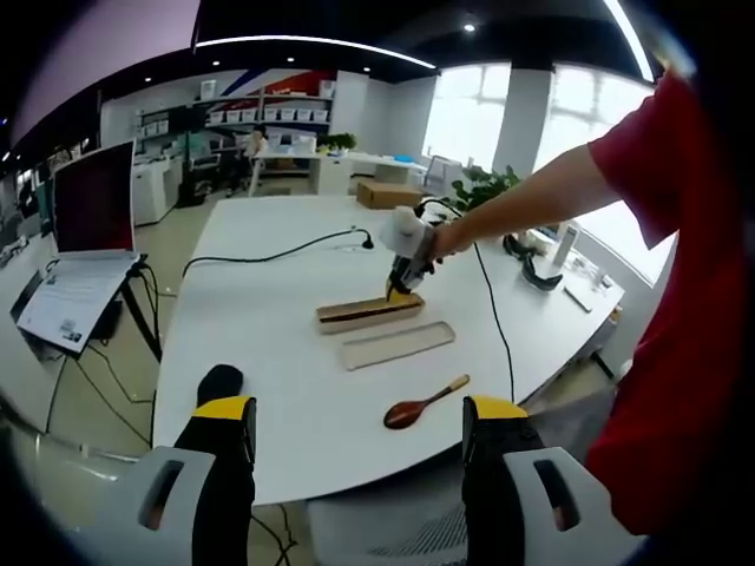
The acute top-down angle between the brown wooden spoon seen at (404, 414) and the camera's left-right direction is 36°.
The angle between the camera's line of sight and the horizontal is 34°.
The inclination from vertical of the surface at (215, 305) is 90°.
